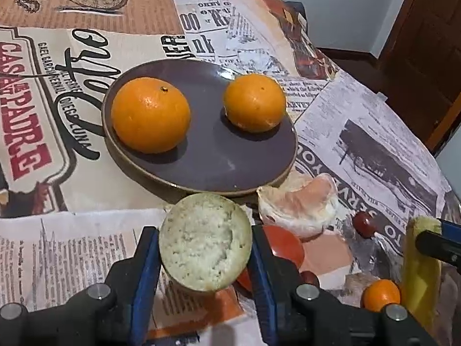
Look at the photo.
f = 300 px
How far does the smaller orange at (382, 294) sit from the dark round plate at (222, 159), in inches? My estimate is 7.3 in.
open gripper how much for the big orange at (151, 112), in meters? I'd estimate 0.065 m.
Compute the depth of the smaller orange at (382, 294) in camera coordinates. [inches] Looks like 7.6 in.
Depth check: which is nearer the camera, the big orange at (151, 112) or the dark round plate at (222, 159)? The closer one is the big orange.
